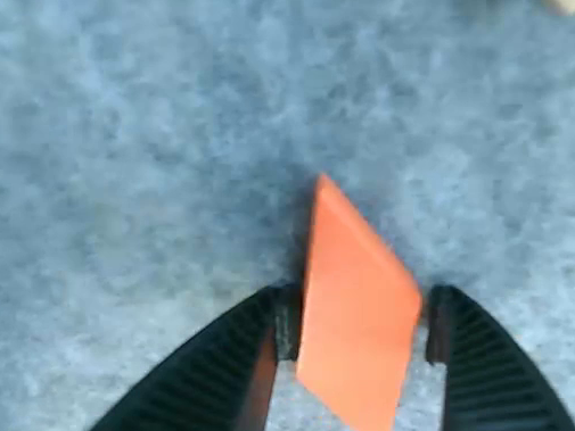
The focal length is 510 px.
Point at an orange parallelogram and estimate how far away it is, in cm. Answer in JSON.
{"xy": [351, 266], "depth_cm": 11.8}
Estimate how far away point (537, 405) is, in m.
0.087
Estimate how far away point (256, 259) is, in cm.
12.8
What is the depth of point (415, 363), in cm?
14.1
